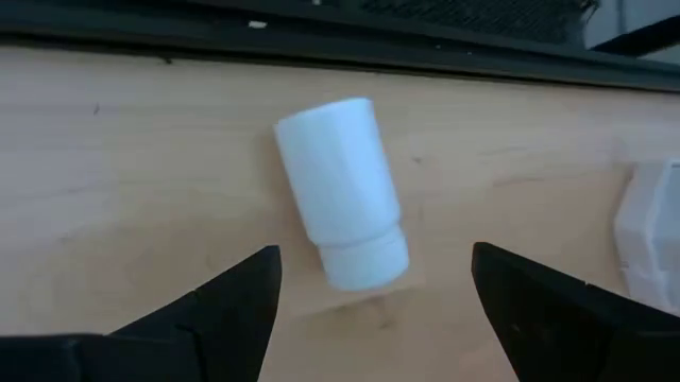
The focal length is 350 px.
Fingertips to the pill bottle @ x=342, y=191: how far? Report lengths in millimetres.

32

